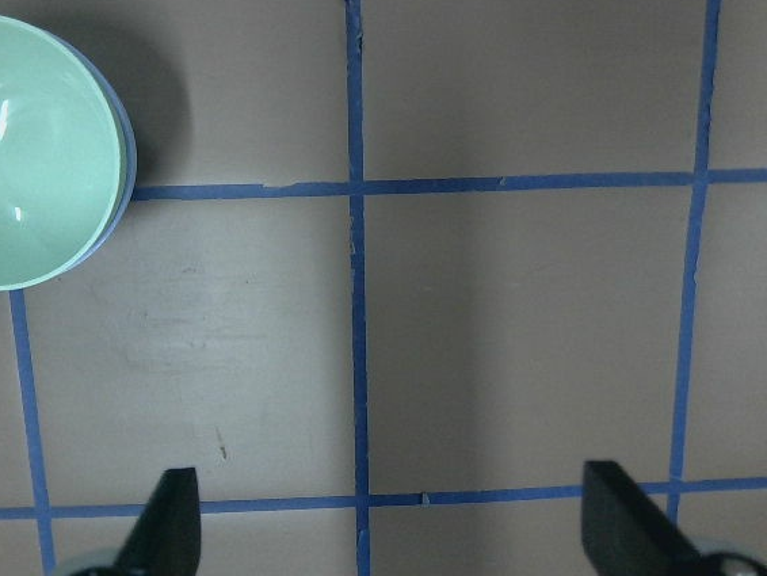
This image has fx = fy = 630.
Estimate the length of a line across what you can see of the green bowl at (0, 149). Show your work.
Actual size: about 16.1 cm
Edges: (18, 21), (18, 289)
Size in the image = 289 - 21 = 268 px
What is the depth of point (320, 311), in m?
0.488
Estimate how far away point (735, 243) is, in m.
0.478
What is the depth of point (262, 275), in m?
0.481
